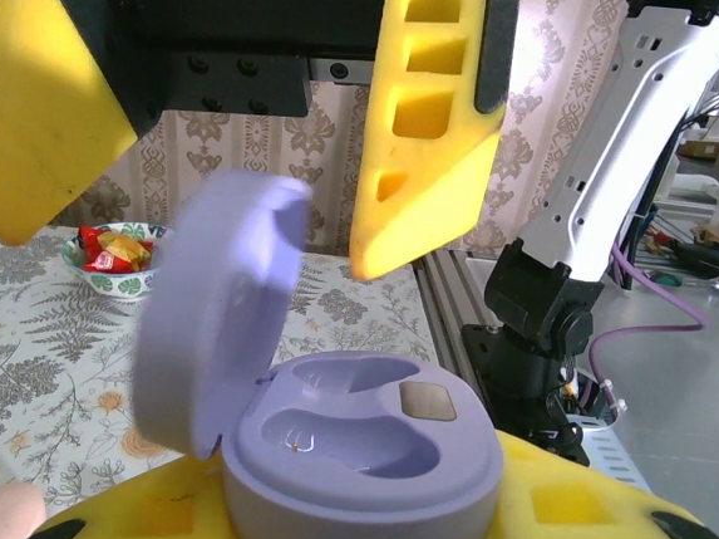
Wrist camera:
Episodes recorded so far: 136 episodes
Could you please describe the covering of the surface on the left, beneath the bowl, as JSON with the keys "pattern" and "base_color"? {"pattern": "flowers and leaves", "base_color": "white"}
What is the distance between the camera and the spot at (500, 190) (inches)? Approximately 28.4 inches
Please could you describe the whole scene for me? A lavender case with its lid open is held by yellow gripper fingers in the foreground, with more yellow fingers above it. Behind it are a floral-covered table with a leaf-patterned bowl of packets and a wall with ornate striped wallpaper. On the right stands a white and black robotic arm, with a purple cable nearby.
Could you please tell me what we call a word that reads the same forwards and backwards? A palindrome
What's the z-distance of the purple charging case at (365, 451) from the camera (inches)? Approximately 2.6 inches
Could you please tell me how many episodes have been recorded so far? So far, 136 episodes have been recorded.
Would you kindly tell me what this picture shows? The picture shows an open lavender case with empty earbud-shaped hollows, held up close by yellow gripper fingers.
Depth estimate for the spot at (531, 486), please. (Unit: inches) Approximately 2.6 inches
